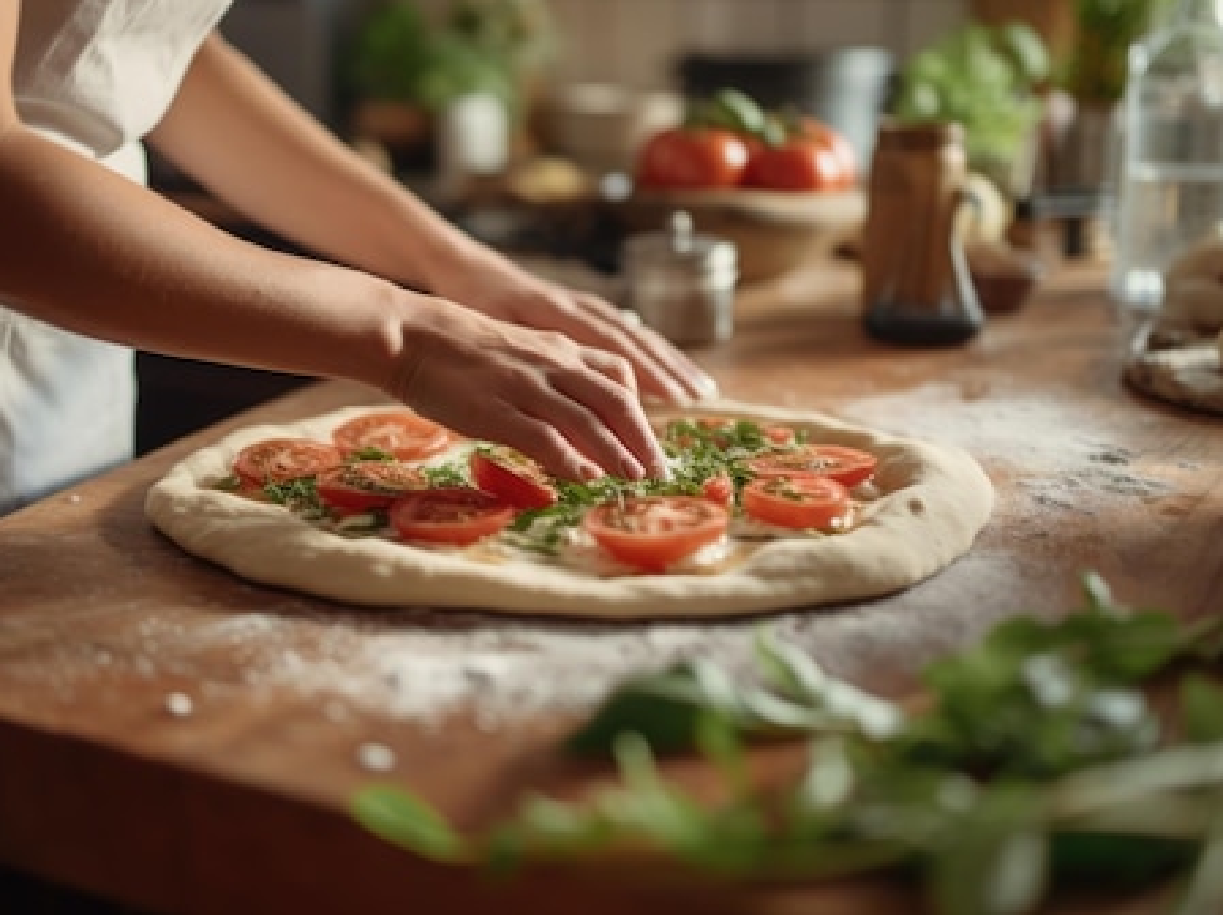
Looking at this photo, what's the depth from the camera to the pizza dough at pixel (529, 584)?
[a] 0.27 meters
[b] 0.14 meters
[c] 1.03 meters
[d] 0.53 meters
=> [c] 1.03 meters
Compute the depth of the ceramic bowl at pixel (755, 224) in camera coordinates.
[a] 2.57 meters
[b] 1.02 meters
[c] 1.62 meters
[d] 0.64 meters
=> [c] 1.62 meters
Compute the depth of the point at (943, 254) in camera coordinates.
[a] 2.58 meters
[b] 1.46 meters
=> [b] 1.46 meters
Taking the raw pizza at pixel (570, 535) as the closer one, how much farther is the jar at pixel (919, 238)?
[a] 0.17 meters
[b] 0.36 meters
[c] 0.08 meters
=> [b] 0.36 meters
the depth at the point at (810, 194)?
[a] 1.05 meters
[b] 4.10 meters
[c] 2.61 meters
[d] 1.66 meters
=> [d] 1.66 meters
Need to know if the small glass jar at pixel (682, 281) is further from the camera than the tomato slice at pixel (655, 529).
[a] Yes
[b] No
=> [a] Yes
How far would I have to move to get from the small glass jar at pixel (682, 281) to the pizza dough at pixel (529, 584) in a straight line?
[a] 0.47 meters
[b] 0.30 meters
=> [a] 0.47 meters
